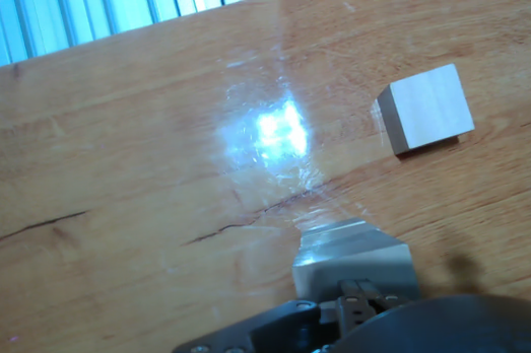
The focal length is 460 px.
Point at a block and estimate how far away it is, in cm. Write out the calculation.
Location: (421, 100)
Opposite edges: (384, 121), (464, 96)
Size in the image = √((464 − 384)² + (121 − 96)²) = 84 px
Actual size ≈ 7.3 cm
Depth = focal length × actual size ÷ size in the image = 460 × 7.3 ÷ 84 = 40.0 cm
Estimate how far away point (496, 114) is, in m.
0.45
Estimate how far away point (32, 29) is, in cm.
47.4
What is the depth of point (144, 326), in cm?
46.1
